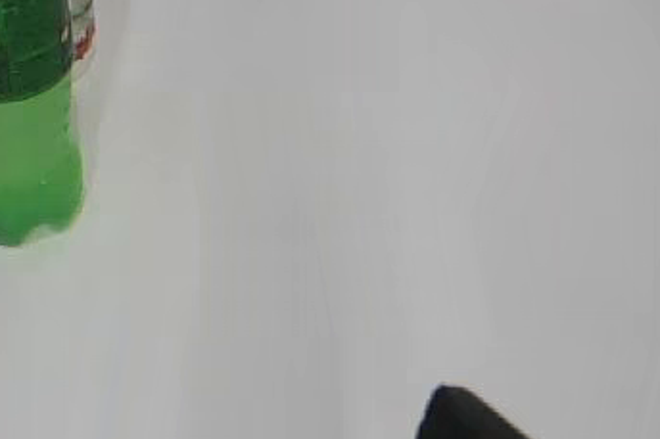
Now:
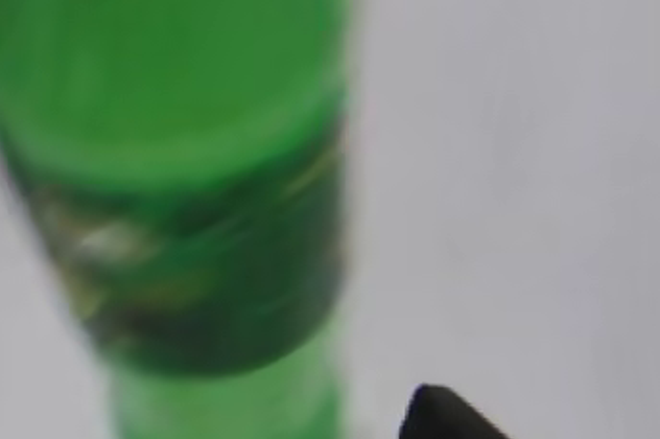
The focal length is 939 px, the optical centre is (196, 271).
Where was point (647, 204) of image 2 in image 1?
[261, 91]
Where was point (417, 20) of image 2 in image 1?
out of view
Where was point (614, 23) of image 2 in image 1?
out of view
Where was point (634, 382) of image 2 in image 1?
[243, 175]
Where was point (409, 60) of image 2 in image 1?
[133, 13]
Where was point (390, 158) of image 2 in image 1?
[119, 65]
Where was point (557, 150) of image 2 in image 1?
[215, 64]
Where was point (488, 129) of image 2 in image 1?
[177, 52]
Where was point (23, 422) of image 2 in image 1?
out of view
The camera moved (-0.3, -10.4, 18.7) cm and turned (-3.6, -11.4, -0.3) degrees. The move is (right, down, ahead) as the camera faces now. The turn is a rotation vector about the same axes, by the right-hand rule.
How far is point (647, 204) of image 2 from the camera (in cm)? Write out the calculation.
Same point in image 1: (261, 91)
Lens distortion: small
With the camera's turn undone = (261, 91) rotated by (3.6, 11.4, 0.3) degrees = (458, 22)
Parallax in x = 458 − 647 = -189 px
Pixels from centre = 458 − 196 = 262 px
Depth = (focal length × move right − pixels from centre × move ahead) ÷ parallax = (939 × (-0.3) − 262 × 18.7) ÷ (-189) = (-281.7 − 4899.4) ÷ (-189) = -5181.1 ÷ (-189) = 27.4 cm
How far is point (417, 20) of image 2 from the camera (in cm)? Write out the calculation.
Same point in image 1: out of view, so can't triangulate
Estimated depth ≈ 33.5 cm
